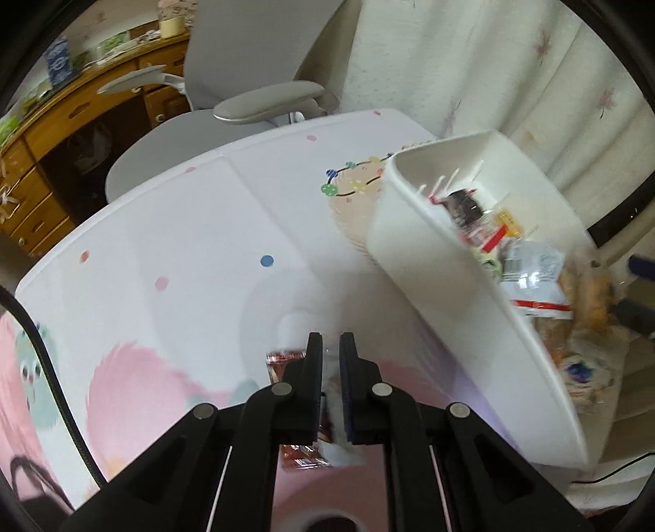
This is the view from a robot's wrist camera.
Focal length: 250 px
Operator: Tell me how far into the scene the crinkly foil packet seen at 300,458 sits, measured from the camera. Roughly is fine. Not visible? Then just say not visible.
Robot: Roughly 136 mm
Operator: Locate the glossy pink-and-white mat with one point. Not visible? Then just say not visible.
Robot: 172,229
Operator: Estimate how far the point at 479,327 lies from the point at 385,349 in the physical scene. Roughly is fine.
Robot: Roughly 72 mm
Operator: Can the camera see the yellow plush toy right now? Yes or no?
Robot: No
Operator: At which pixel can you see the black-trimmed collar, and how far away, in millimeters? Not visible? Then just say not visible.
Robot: not visible
